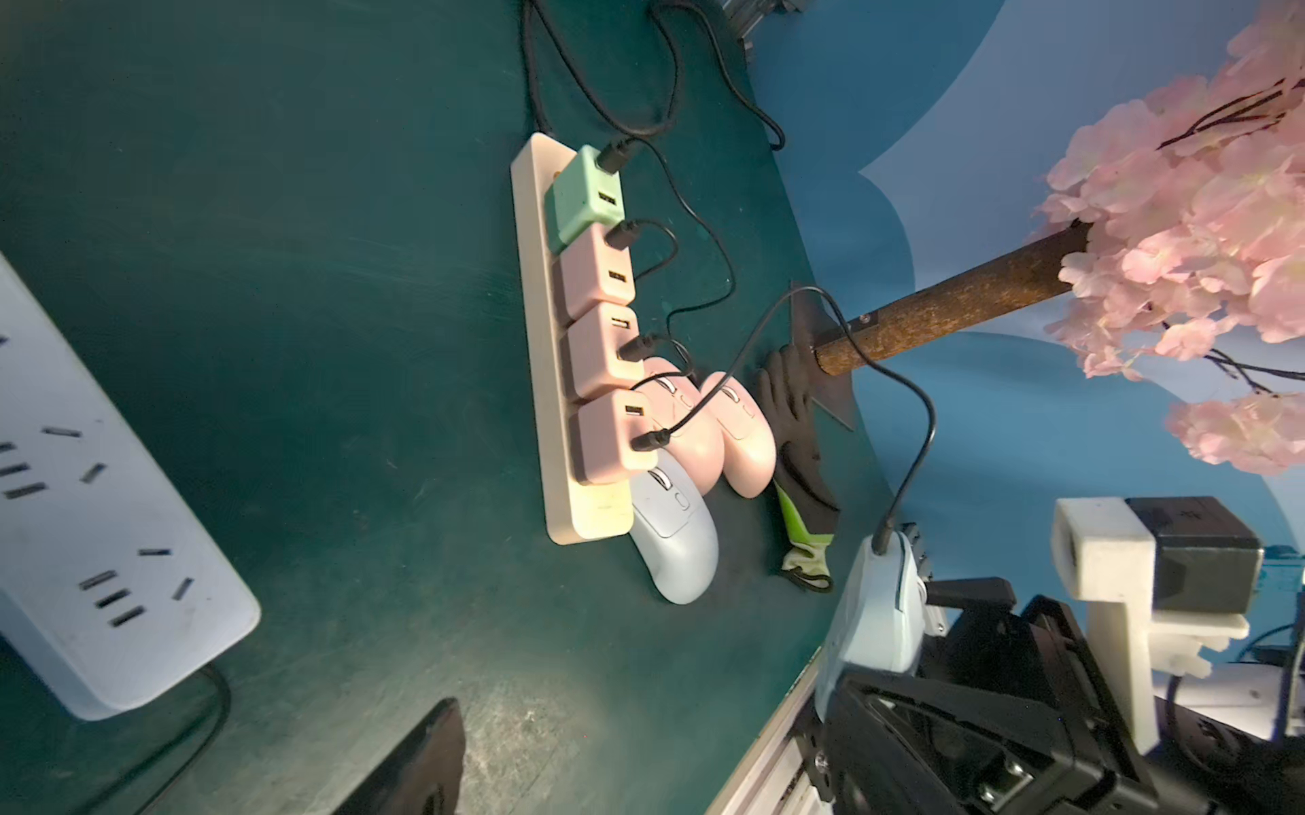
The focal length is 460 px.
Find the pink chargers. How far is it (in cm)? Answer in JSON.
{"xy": [600, 352], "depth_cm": 23.3}
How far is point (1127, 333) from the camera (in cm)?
37.7
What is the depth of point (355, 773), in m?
0.19
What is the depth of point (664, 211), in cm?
40.8
